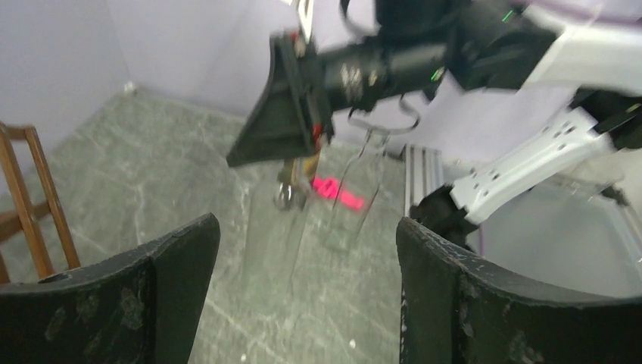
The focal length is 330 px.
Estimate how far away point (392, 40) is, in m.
0.266
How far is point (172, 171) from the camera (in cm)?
64.7
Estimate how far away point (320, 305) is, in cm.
51.9
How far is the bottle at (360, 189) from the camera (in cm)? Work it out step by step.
Physical span ≈ 7.8 cm
Endpoints: (340, 182), (375, 195)
Span in the image = √((375 - 340)² + (195 - 182)²) = 37 px
Depth = focal length × physical span / span in the image = 330 × 7.8 / 37 = 69.6 cm
